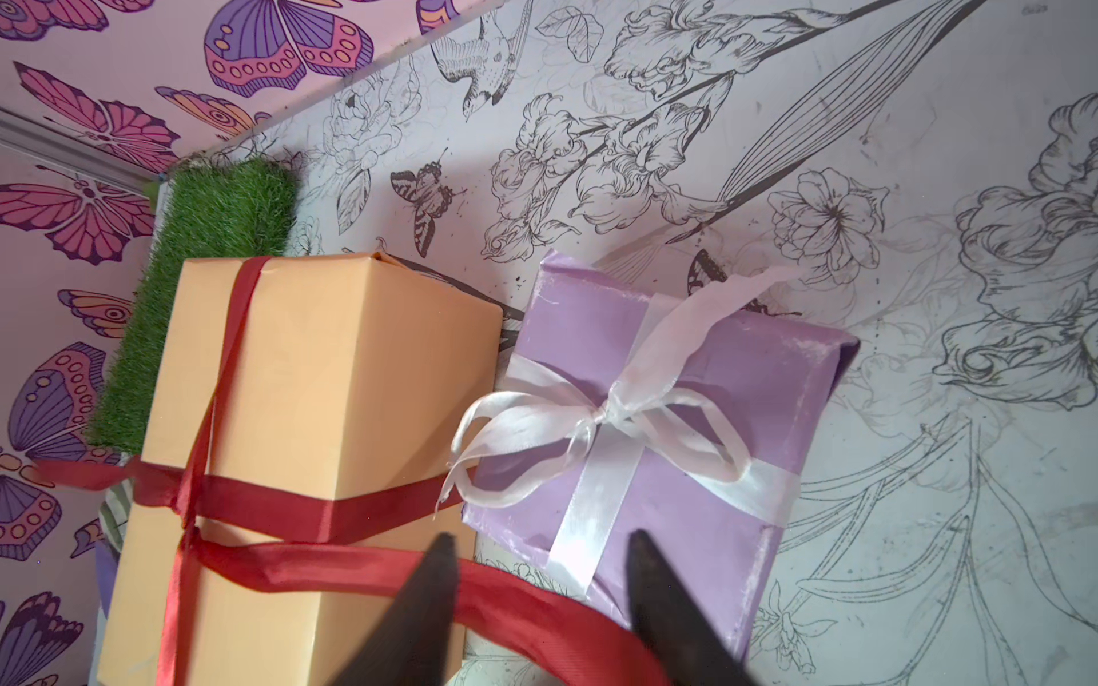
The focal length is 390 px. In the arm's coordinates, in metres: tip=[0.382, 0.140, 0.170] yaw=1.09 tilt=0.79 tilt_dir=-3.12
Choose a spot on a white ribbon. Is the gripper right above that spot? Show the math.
White ribbon: at (539, 410)
Where the gripper would land: (622, 499)
Offset right in the picture ≈ -0.035 m
Offset up in the picture ≈ 0.036 m
Picture right, in the arm's axes = (cos(yaw), sin(yaw)) = (cos(1.09), sin(1.09)) = (0.462, 0.887)
Picture up, in the arm's axes = (-sin(yaw), cos(yaw)) = (-0.887, 0.462)
Move = offset right * picture right + offset up * picture up = -0.035 * (0.462, 0.887) + 0.036 * (-0.887, 0.462) = (-0.048, -0.014) m
Goal = tip + move = (0.382, 0.140) + (-0.048, -0.014) = (0.334, 0.126) m
Distance to move = sqrt((-0.048)^2 + (-0.014)^2) = 0.050 m
Lined up (within 0.02 m)? 0.050 >= 0.02, so no
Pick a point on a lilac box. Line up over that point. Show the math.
Lilac box: at (768, 365)
Where the gripper would land: (622, 499)
Offset right in the picture ≈ 0.059 m
Offset up in the picture ≈ 0.051 m
Picture right, in the arm's axes = (cos(yaw), sin(yaw)) = (cos(1.09), sin(1.09)) = (0.462, 0.887)
Picture up, in the arm's axes = (-sin(yaw), cos(yaw)) = (-0.887, 0.462)
Move = offset right * picture right + offset up * picture up = 0.059 * (0.462, 0.887) + 0.051 * (-0.887, 0.462) = (-0.018, 0.076) m
Goal = tip + move = (0.382, 0.140) + (-0.018, 0.076) = (0.364, 0.216) m
Distance to move = sqrt((-0.018)^2 + 0.076^2) = 0.078 m
Lined up already (within 0.02 m)? 0.078 >= 0.02, so no
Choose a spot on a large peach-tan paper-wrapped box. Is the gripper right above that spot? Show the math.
Large peach-tan paper-wrapped box: at (368, 353)
Where the gripper would land: (622, 499)
Offset right in the picture ≈ -0.110 m
Offset up in the picture ≈ 0.060 m
Picture right, in the arm's axes = (cos(yaw), sin(yaw)) = (cos(1.09), sin(1.09)) = (0.462, 0.887)
Picture up, in the arm's axes = (-sin(yaw), cos(yaw)) = (-0.887, 0.462)
Move = offset right * picture right + offset up * picture up = -0.110 * (0.462, 0.887) + 0.060 * (-0.887, 0.462) = (-0.104, -0.070) m
Goal = tip + move = (0.382, 0.140) + (-0.104, -0.070) = (0.278, 0.070) m
Distance to move = sqrt((-0.104)^2 + (-0.070)^2) = 0.125 m
Lined up (within 0.02 m)? 0.125 >= 0.02, so no
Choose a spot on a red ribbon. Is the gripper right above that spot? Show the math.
Red ribbon: at (238, 503)
Where the gripper would land: (622, 499)
Offset right in the picture ≈ -0.180 m
Offset up in the picture ≈ -0.009 m
Picture right, in the arm's axes = (cos(yaw), sin(yaw)) = (cos(1.09), sin(1.09)) = (0.462, 0.887)
Picture up, in the arm's axes = (-sin(yaw), cos(yaw)) = (-0.887, 0.462)
Move = offset right * picture right + offset up * picture up = -0.180 * (0.462, 0.887) + (-0.009) * (-0.887, 0.462) = (-0.075, -0.164) m
Goal = tip + move = (0.382, 0.140) + (-0.075, -0.164) = (0.307, -0.024) m
Distance to move = sqrt((-0.075)^2 + (-0.164)^2) = 0.180 m
Lined up (within 0.02 m)? 0.180 >= 0.02, so no
